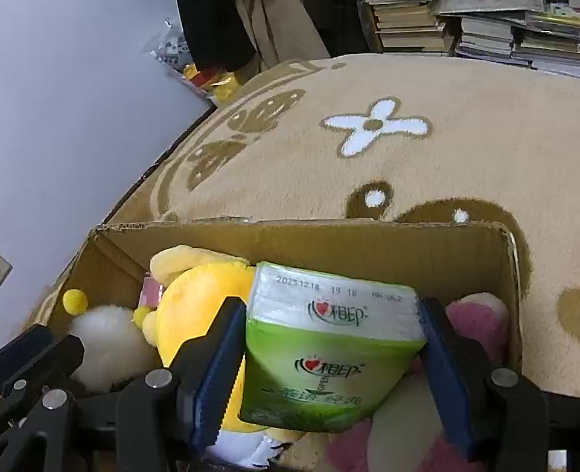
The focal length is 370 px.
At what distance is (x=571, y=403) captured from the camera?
0.06 meters

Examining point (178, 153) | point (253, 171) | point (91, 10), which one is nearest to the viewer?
point (253, 171)

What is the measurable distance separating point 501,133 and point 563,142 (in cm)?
6.0

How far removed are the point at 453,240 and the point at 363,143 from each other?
22.7 cm

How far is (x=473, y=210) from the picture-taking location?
0.25m

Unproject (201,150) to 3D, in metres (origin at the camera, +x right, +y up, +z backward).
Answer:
(-0.120, 0.112, -0.478)

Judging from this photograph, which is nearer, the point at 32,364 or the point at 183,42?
the point at 32,364

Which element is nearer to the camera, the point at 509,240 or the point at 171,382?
the point at 171,382

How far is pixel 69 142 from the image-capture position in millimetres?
983

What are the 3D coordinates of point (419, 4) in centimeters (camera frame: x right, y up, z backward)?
(33.7, 62.2, -81.8)

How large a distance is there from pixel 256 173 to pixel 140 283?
0.16 m

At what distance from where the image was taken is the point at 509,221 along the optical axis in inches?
9.26

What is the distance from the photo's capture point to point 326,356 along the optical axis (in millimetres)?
107

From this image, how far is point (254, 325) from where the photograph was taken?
0.10m

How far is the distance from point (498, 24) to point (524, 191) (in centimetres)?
82.7

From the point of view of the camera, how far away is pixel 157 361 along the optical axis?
0.696ft

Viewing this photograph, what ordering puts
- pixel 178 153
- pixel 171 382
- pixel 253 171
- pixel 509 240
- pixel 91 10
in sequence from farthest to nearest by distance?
pixel 91 10 > pixel 178 153 > pixel 253 171 > pixel 509 240 > pixel 171 382

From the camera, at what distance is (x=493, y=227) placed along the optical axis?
12.1cm

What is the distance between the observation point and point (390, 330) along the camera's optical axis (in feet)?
0.34

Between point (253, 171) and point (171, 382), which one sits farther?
point (253, 171)

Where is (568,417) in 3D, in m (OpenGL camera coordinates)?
(0.061, -0.043, -0.059)

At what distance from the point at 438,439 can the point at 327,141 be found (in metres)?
0.31

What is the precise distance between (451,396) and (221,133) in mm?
471
